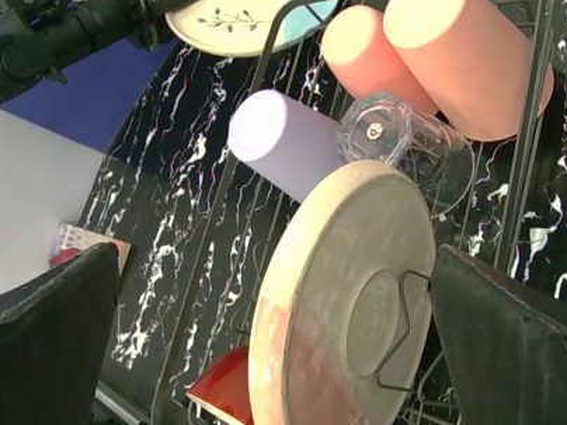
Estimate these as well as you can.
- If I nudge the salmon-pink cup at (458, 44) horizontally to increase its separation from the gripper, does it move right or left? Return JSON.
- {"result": "right"}
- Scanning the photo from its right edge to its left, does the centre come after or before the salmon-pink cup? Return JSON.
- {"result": "after"}
